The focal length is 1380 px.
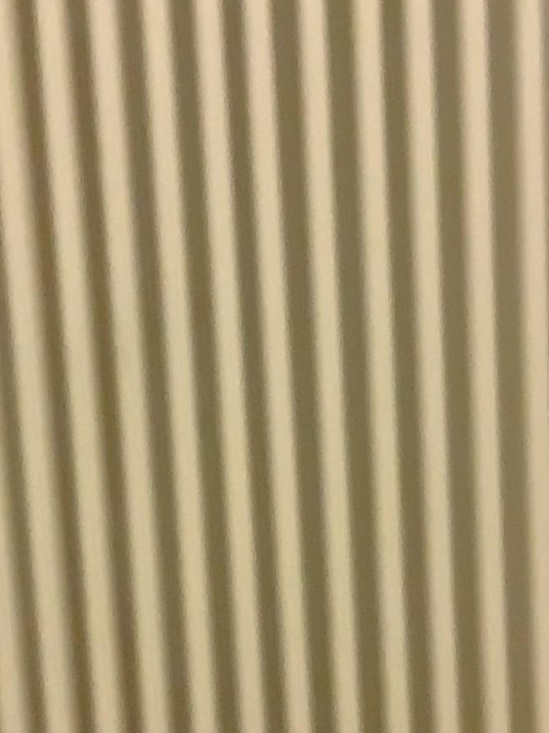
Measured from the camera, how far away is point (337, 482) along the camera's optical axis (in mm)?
1259

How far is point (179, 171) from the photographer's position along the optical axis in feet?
4.05

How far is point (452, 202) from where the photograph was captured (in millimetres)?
1334

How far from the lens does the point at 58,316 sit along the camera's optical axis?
51.0 inches

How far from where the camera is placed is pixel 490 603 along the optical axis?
1.26 meters

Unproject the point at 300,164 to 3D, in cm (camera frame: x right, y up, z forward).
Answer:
(2, 18, 127)

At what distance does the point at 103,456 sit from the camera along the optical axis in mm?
1324

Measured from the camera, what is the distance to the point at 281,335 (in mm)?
1314

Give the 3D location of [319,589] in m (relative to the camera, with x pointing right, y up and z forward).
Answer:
(0.04, -0.21, 1.28)

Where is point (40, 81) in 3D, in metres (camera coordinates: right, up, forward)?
(-0.21, 0.25, 1.25)

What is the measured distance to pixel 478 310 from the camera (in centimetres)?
131

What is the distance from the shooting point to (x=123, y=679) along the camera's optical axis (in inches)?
51.4
